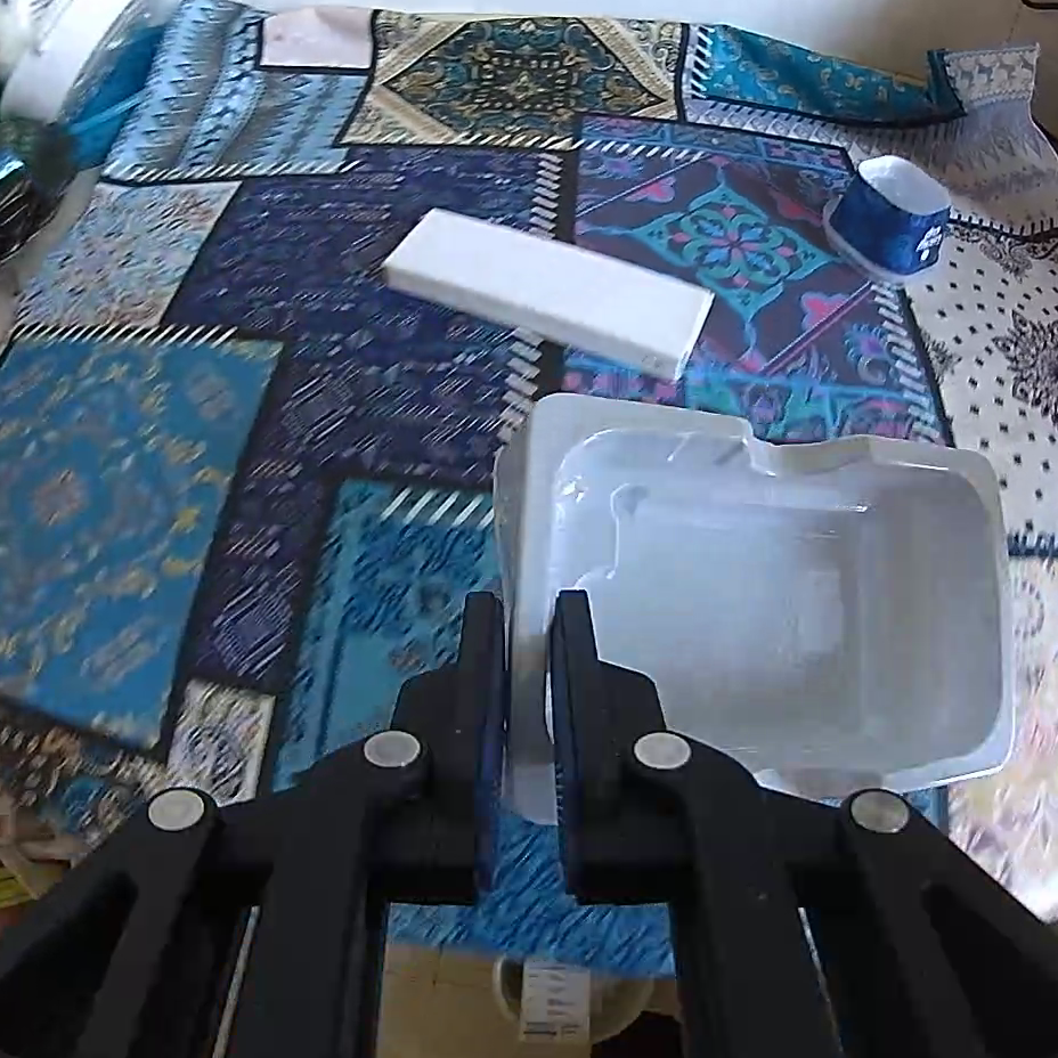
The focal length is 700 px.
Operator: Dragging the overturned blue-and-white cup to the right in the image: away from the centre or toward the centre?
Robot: Away from the centre
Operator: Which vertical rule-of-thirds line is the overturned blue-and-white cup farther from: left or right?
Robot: Left
